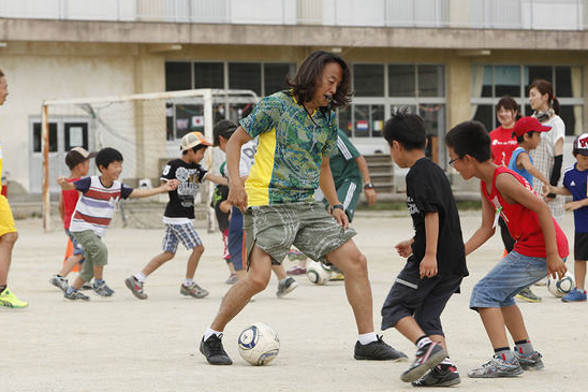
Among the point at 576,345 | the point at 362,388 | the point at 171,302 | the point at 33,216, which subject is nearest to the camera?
the point at 362,388

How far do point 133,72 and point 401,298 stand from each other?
4043cm

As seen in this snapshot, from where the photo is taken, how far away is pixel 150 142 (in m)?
47.7

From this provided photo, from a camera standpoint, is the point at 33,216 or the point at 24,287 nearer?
the point at 24,287

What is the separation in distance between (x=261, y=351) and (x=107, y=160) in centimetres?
647

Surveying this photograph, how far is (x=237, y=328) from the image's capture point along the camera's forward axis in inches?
520

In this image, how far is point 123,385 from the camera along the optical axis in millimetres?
9496

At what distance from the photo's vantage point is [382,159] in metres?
52.3

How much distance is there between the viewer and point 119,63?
4938 centimetres

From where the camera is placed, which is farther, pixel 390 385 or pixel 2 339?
pixel 2 339

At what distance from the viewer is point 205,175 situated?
54.3 feet

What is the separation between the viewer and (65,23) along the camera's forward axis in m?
46.3

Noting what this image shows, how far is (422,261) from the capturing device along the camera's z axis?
31.2ft

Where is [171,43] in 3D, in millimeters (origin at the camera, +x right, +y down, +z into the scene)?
(-3186, -3951, 47978)

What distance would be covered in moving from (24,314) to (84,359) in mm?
4003

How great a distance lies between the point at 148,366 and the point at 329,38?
133 feet

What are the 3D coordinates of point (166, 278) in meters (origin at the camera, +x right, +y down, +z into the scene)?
(-1.39, 0.90, 20.19)

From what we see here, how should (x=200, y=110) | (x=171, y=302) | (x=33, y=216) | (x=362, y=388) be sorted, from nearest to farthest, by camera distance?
(x=362, y=388), (x=171, y=302), (x=33, y=216), (x=200, y=110)

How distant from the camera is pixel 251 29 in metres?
49.2

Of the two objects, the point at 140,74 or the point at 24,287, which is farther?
the point at 140,74

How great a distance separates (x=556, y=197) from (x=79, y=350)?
6.33 meters

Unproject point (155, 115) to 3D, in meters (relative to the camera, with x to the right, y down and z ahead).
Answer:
(-3.63, -2.10, 48.32)

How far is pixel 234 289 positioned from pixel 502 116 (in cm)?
715
